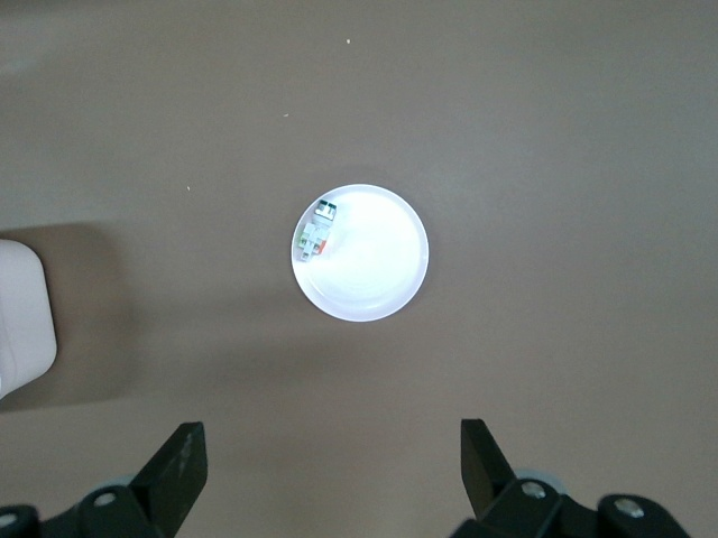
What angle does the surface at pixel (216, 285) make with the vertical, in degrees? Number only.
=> 90
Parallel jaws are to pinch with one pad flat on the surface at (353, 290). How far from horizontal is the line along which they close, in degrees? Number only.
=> 89
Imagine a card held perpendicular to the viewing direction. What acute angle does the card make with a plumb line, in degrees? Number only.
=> 85
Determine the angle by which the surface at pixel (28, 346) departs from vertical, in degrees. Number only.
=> 7
